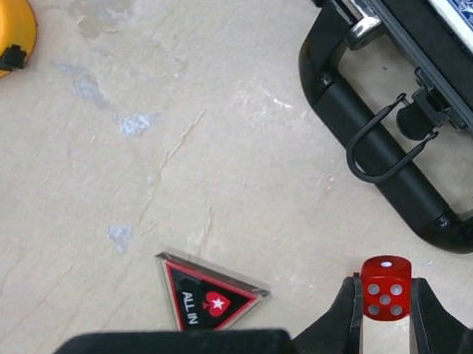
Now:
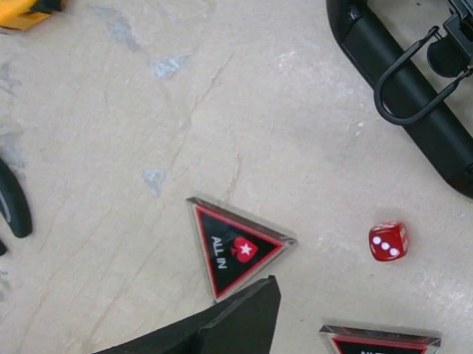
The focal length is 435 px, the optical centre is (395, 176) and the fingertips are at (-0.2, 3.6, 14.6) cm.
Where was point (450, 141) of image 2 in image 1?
[418, 196]
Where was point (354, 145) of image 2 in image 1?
[326, 198]
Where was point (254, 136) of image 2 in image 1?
[226, 191]
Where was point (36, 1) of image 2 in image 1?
out of view
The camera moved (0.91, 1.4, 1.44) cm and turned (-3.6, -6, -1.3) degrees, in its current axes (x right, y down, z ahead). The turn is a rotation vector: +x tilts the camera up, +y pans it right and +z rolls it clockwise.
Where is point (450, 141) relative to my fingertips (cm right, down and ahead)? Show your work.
Same point in image 1: (418, 196)
Lens distortion: small
Without the rotation = (418, 196) rotated by (3.6, 6, 1.3) degrees = (464, 170)
Shift in y = 170 - 141 = 29 px
Pixels from centre = 170 - 176 = -6 px
Depth = (focal length * move down - pixels from centre * move ahead) / shift = (435 * 1.4 - (-6) * 1.44) / 29 = (609 - (-8.64)) / 29 = 617.64 / 29 = 21.3 cm
Right of the camera = (x - centre x) * depth / focal length = (450 - 395) * 21.3 / 435 = 2.7 cm
Down from the camera = (y - centre y) * depth / focal length = (141 - 176) * 21.3 / 435 = -1.7 cm
From the fingertips = (right, down, depth) - fingertips = (2.7, -1.7, 21.3) - (-0.2, 3.6, 14.6) = (2.9, -5.3, 6.7) cm
Would the fingertips close on that exact spot? no
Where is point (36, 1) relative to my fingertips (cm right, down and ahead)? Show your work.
Same point in image 1: out of view, so can't triangulate
Estimated depth ≈ 24.7 cm
Right of the camera ≈ -20.7 cm
Down from the camera ≈ -10.1 cm
From the fingertips = (right, down, depth) - fingertips = (-20.7, -10.1, 24.7) - (-0.2, 3.6, 14.6) = (-20.5, -13.7, 10.1) cm
Would the fingertips close on that exact spot? no
